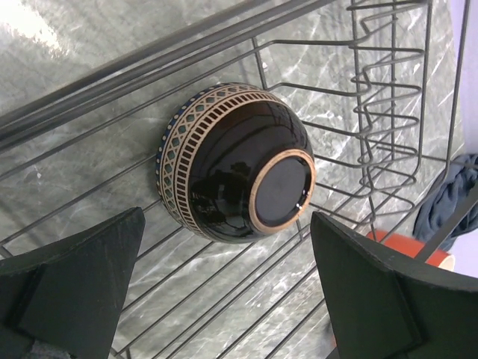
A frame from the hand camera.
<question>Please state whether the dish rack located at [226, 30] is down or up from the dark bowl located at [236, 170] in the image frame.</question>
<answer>up</answer>
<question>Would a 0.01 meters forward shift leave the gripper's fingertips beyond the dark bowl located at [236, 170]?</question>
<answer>no</answer>
